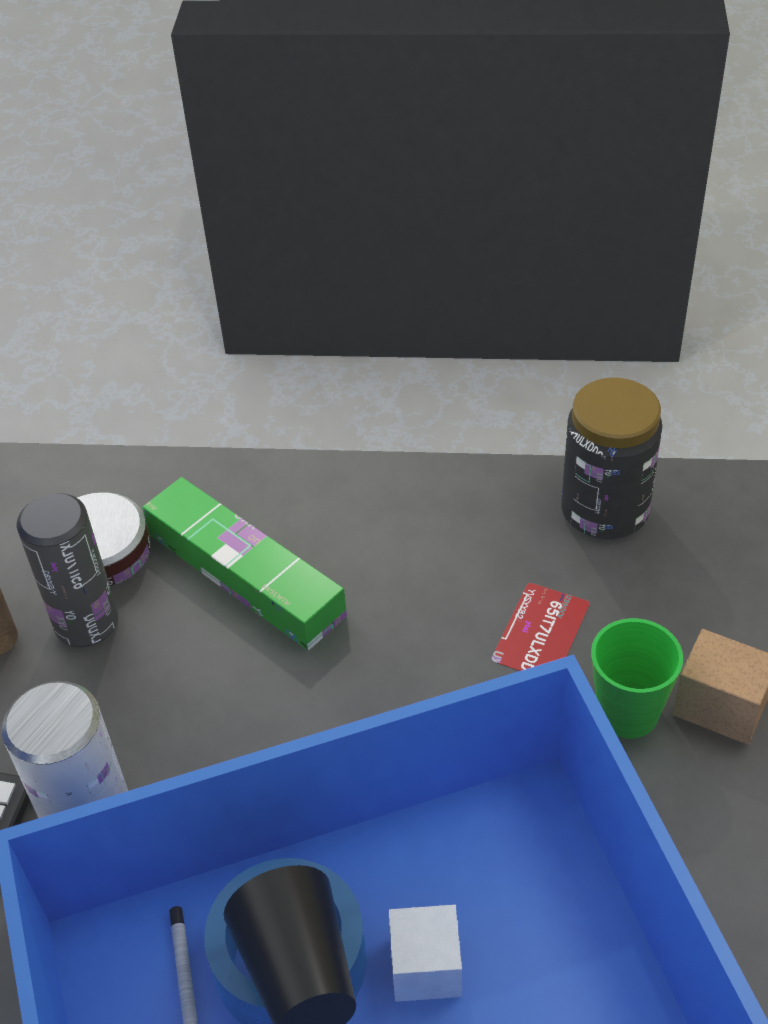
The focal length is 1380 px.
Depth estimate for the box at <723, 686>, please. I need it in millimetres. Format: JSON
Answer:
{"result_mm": 1005}
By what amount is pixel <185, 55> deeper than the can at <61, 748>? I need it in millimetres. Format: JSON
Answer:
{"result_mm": 1294}
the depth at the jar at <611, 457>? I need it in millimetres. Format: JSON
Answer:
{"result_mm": 1093}
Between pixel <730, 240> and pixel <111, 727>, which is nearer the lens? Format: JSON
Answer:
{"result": "pixel <111, 727>"}
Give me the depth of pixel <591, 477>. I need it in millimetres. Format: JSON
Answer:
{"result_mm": 1118}
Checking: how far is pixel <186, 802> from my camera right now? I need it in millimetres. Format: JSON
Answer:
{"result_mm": 908}
